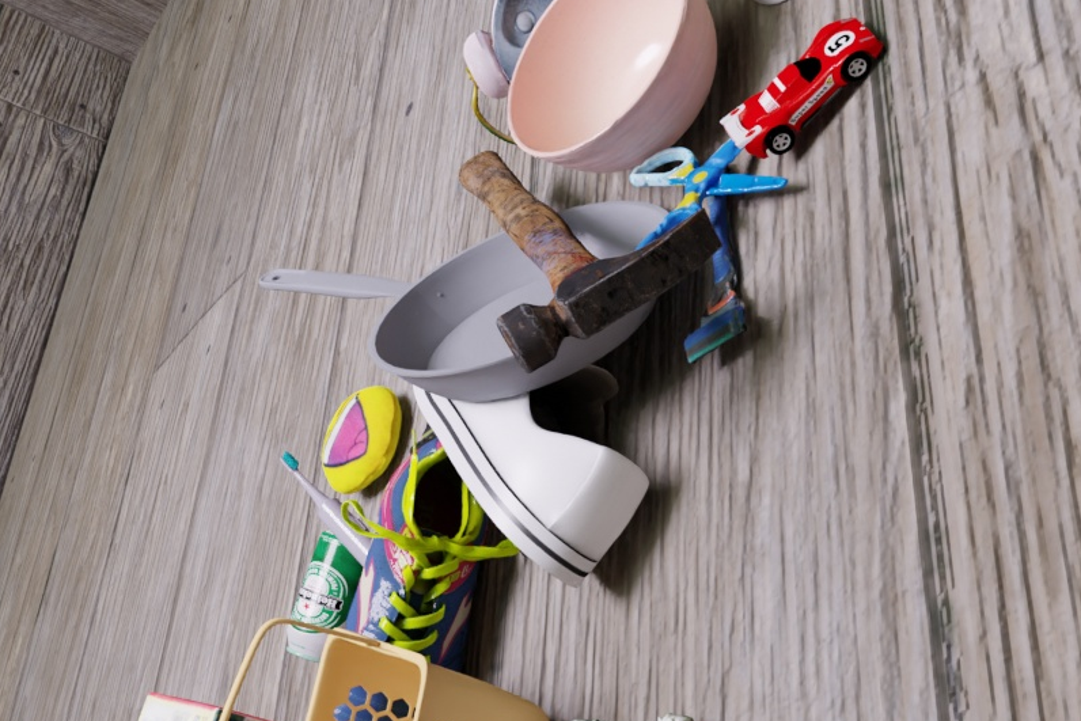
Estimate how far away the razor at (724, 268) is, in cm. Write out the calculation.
Opposite edges: (720, 196), (700, 358)
Actual span across the view ≈ 9.3 cm
Span in the image = √((720 − 700)² + (358 − 196)²) = 163 px
Focal length ≈ 1250 px
Depth = focal length × actual span / span in the image = 1250 × 9.3 / 163 = 71.3 cm
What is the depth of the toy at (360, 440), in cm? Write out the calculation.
Opposite edges: (379, 386), (343, 494)
Actual span across the view ≈ 9.4 cm
Span in the image = √((379 − 343)² + (494 − 386)²) = 114 px
Depth = focal length × actual span / span in the image = 1250 × 9.4 / 114 = 103.1 cm
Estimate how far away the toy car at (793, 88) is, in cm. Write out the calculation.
Opposite edges: (739, 148), (870, 28)
Actual span across the view ≈ 9.7 cm
Span in the image = √((870 − 739)² + (148 − 28)²) = 178 px
Depth = focal length × actual span / span in the image = 1250 × 9.7 / 178 = 68.1 cm
